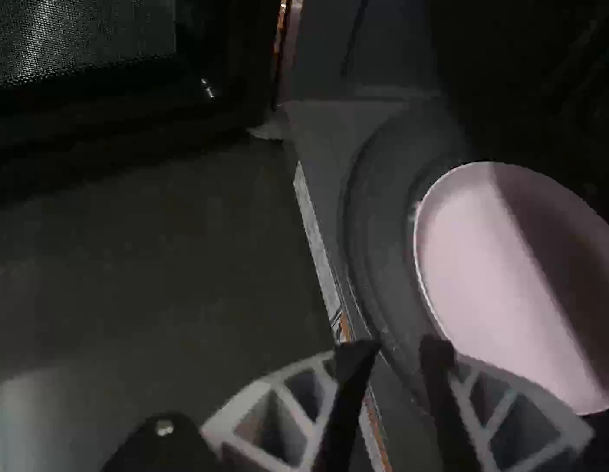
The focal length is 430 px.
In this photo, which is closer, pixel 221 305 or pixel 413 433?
pixel 413 433

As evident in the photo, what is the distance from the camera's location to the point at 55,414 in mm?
240

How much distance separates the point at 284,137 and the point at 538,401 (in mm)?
298

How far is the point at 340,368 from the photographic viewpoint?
0.10m

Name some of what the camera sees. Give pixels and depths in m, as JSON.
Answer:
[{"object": "plate", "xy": [531, 288], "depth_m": 0.253}]

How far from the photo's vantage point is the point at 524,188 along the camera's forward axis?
0.29 meters

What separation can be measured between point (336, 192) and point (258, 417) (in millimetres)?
220

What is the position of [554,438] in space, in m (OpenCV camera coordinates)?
(0.046, 0.039, 0.069)

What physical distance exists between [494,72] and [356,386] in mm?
353

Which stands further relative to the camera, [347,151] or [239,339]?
[347,151]

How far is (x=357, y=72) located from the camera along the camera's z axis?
32.8 centimetres

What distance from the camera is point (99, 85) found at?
0.913 ft

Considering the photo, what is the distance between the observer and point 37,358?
10.02 inches

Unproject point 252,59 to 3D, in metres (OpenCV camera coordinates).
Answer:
(-0.039, -0.125, 0.303)

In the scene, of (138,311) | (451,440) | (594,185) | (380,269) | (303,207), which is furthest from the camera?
(594,185)

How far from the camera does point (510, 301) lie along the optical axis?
245mm

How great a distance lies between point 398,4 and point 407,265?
18.4 centimetres

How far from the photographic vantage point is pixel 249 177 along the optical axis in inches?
13.65
